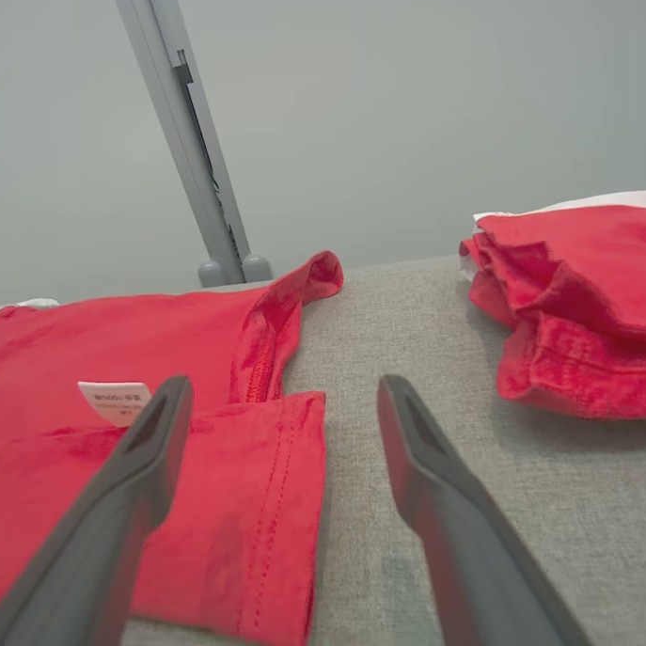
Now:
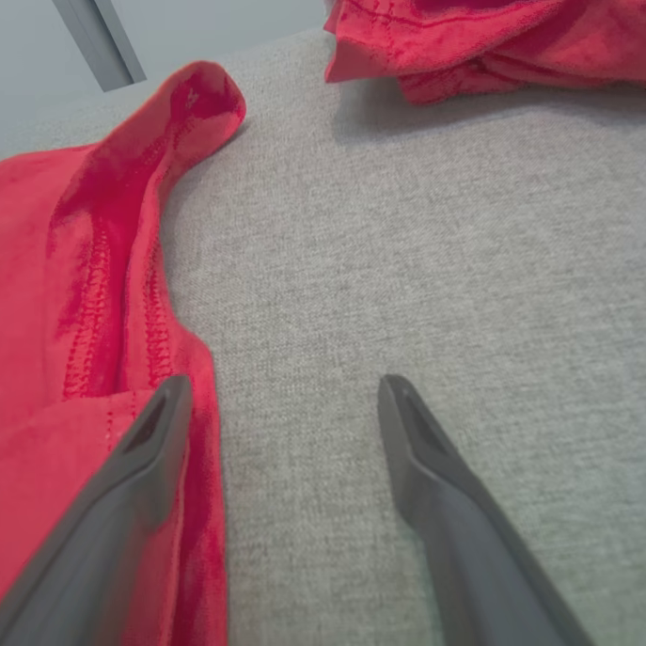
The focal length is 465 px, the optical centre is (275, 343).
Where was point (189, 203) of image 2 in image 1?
[347, 490]
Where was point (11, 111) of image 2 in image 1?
[118, 252]
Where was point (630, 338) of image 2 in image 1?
out of view
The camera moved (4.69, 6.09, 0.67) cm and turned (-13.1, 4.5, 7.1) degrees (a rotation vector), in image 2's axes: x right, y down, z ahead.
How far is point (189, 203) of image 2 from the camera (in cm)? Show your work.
In image 1: (347, 490)
Lens distortion: small
Corrected for the turn = (347, 490) rotated by (13.1, -4.5, -7.1) degrees = (318, 371)
Parallax in y = 371 - 203 = 168 px
Pixels from centre = 371 - 343 = 28 px
Depth = (focal length · move down - pixels from centre · move ahead) / parallax = (465 · 6.09 - 28 · 0.67) / 168 = (2831.85 - 18.76) / 168 = 2813.09 / 168 = 16.7 cm
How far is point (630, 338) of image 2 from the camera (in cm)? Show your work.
In image 1: out of view, so can't triangulate
Estimated depth ≈ 9.7 cm
